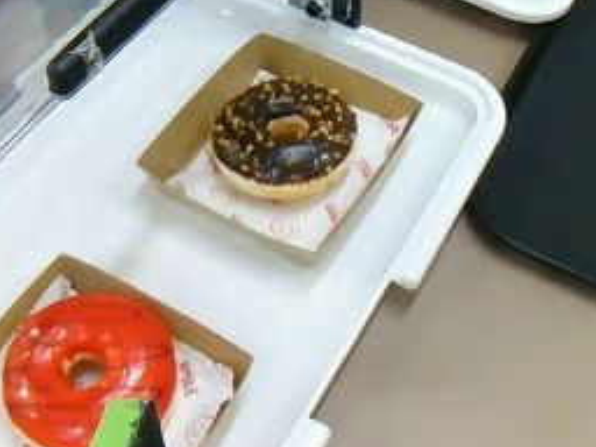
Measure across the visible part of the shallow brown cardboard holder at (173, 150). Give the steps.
Real size ≈ 13.4 cm
Opposite edges: (193, 98), (377, 189)
Size in the image = √((377 - 193)² + (189 - 98)²) = 205 px
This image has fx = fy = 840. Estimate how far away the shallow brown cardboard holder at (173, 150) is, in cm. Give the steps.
Depth = focal length × real size / size in the image = 840 × 13.4 / 205 = 54.9 cm
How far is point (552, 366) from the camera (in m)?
0.475
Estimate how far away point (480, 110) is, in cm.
57.4
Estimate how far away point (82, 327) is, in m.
0.423
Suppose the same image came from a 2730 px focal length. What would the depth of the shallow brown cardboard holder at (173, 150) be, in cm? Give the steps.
Depth = focal length × real size / size in the image = 2730 × 13.4 / 205 = 178.4 cm
